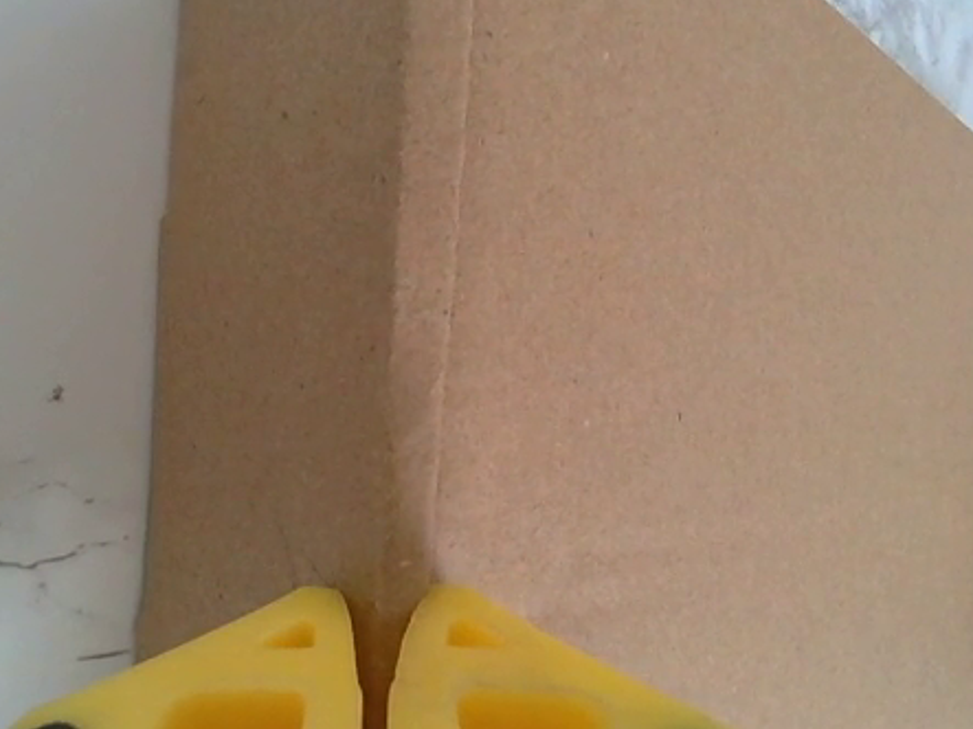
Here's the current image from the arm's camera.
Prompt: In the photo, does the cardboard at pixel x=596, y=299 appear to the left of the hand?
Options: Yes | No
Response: No

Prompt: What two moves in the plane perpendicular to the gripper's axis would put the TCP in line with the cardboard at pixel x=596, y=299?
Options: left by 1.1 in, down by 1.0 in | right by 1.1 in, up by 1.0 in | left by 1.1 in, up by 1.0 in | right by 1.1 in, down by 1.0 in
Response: right by 1.1 in, up by 1.0 in

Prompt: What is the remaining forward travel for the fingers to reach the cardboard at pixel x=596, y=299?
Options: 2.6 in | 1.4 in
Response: 1.4 in

